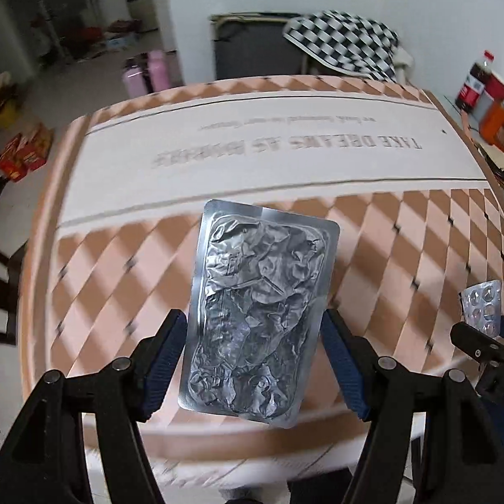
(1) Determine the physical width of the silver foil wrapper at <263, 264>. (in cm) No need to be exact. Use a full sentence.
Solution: To grasp the silver foil wrapper at <263, 264>, the gripper must open about 6 cm.
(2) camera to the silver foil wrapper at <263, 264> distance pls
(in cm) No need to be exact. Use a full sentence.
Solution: The distance between the lens and the silver foil wrapper at <263, 264> is 11 cm.
